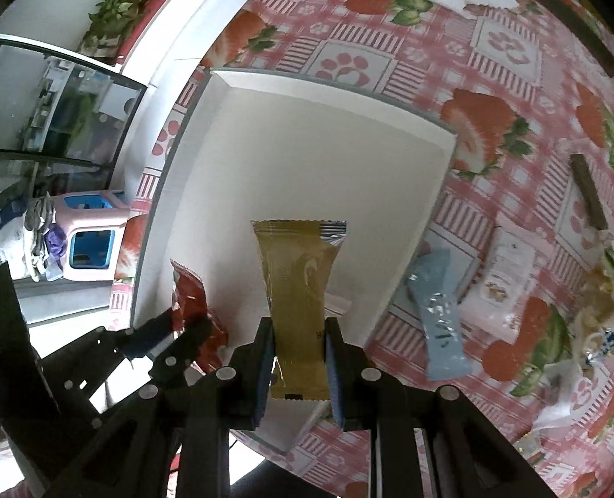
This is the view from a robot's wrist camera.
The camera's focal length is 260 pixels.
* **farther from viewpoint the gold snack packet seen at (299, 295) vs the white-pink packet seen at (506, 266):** the white-pink packet
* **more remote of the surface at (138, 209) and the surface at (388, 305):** the surface at (138, 209)
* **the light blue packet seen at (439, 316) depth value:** 15.3 cm
